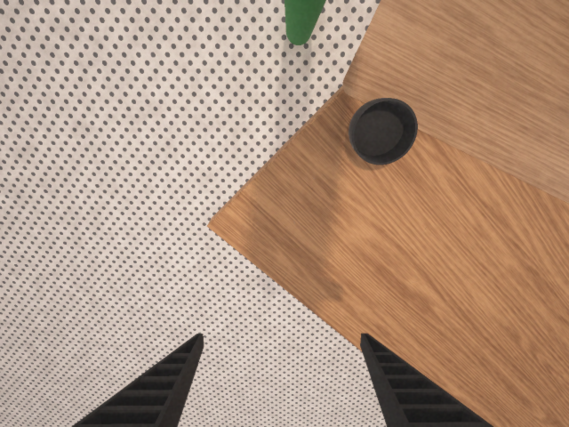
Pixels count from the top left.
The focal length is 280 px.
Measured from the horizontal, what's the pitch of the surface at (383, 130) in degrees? 0
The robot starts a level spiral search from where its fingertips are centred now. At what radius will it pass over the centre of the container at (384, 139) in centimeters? 12.1
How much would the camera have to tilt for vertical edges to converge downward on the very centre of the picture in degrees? 24
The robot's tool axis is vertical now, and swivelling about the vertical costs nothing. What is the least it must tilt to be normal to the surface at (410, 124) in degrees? 87
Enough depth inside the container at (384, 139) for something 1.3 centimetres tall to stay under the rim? yes
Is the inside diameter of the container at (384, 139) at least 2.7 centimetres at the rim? yes
